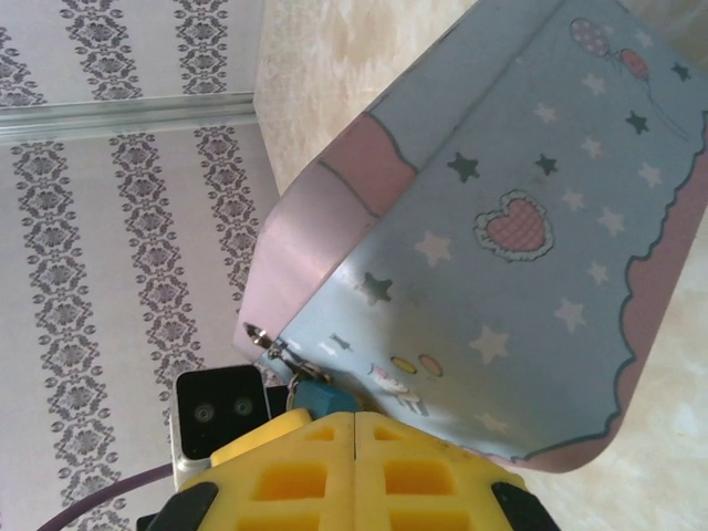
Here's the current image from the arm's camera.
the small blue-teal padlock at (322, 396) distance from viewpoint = 12.3 cm
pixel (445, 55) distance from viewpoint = 9.7 cm
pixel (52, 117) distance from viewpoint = 66.3 cm
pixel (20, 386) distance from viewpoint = 57.4 cm
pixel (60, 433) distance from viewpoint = 57.2 cm
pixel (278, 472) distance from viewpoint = 7.2 cm
